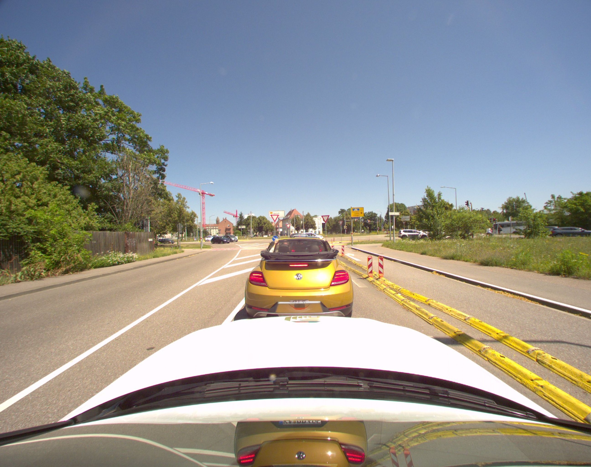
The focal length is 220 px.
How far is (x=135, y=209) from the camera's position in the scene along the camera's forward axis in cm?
1772

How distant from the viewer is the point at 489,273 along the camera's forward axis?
23.2 ft

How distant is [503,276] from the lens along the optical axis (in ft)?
21.7

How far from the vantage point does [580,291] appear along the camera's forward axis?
15.9 ft

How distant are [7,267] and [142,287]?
21.4 ft

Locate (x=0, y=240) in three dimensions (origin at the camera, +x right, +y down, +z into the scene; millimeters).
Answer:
(-11317, 318, 8352)

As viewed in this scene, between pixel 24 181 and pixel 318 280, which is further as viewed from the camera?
pixel 24 181

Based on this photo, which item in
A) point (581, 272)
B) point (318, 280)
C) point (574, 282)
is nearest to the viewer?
point (318, 280)

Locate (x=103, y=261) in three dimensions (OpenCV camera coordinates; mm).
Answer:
(-10671, 1585, 12037)

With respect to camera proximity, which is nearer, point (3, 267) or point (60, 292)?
point (60, 292)

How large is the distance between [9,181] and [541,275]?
22.0 meters

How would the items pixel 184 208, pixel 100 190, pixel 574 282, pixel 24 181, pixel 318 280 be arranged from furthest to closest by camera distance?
pixel 184 208
pixel 100 190
pixel 24 181
pixel 574 282
pixel 318 280

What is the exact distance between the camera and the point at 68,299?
6.01m

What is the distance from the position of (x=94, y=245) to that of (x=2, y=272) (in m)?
4.51

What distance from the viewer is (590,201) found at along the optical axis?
41.3 m

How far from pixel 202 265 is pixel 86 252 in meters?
5.28

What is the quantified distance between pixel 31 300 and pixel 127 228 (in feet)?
31.5

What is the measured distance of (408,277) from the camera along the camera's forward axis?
7.34 metres

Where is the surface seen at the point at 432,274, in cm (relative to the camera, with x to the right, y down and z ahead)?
(472, 148, 786)

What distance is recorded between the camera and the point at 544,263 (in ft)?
23.9

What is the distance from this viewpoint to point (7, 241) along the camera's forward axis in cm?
857

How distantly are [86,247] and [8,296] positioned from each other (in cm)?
652

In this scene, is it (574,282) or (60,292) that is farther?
(60,292)
